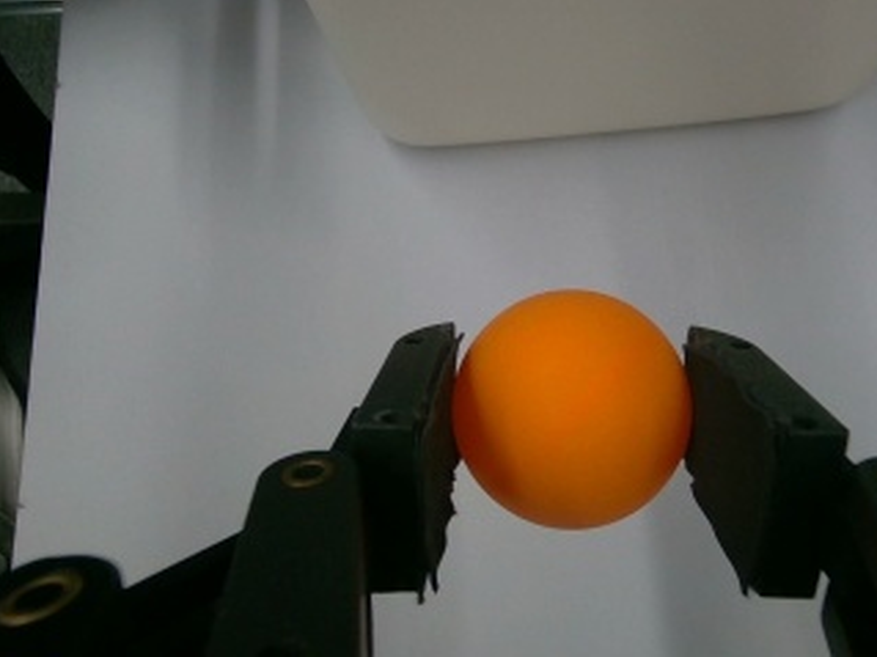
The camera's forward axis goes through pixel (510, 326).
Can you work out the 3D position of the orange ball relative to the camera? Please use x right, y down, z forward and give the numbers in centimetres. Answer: (0.7, 1.0, 7.2)
